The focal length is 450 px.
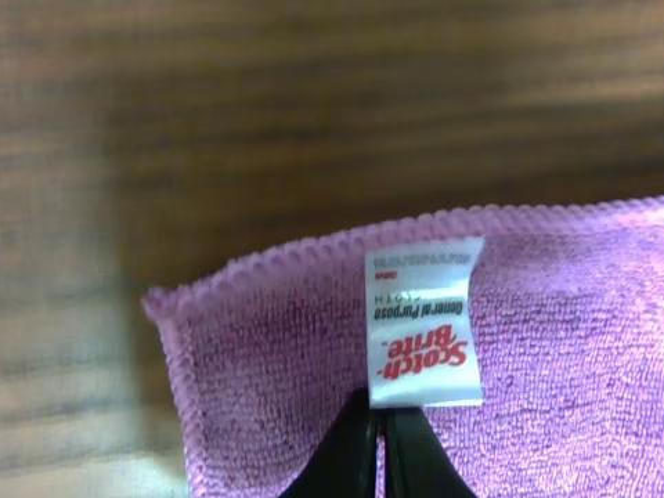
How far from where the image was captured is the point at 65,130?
0.081 m

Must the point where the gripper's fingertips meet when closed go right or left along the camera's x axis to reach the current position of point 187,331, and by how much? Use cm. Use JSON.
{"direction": "left", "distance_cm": 3.6}

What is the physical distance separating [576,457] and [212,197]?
0.101 meters

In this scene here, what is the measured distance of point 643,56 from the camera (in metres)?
0.086

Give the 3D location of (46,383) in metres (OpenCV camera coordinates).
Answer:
(-0.054, 0.026, 0.090)

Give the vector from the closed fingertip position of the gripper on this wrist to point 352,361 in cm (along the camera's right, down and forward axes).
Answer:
(-0.5, -1.2, -0.7)

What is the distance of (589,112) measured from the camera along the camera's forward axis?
8.8 cm

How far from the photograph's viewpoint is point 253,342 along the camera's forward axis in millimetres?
88

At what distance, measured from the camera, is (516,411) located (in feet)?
0.319

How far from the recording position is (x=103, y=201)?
84mm

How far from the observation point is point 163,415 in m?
0.094

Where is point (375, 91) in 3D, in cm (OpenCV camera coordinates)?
(0.8, -2.9, 8.3)

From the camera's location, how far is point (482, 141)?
0.286 ft

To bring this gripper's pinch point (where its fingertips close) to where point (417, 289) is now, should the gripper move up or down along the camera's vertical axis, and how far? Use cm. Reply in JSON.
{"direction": "up", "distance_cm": 2.6}

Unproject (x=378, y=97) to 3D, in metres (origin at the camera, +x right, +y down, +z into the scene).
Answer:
(0.009, -0.028, 0.084)

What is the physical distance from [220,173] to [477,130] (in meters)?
0.050

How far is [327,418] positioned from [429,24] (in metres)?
0.079

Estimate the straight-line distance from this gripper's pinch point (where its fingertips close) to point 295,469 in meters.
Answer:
0.021

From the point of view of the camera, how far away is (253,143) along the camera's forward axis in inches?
3.29

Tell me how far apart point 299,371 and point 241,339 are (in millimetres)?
13

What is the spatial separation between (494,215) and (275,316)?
0.047m

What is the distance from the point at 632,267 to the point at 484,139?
4.5 centimetres
